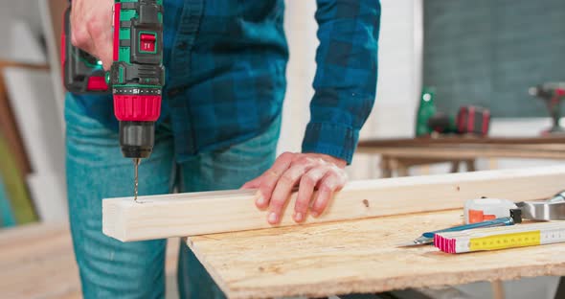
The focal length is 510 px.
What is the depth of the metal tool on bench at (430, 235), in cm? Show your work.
Endpoints: (409, 244), (521, 214)
True span ≈ 15.0 cm
Apparent span = sqrt((521 - 409)^2 + (244 - 214)^2) = 116 px
Depth = focal length * true span / apparent span = 510 * 15.0 / 116 = 65.9 cm
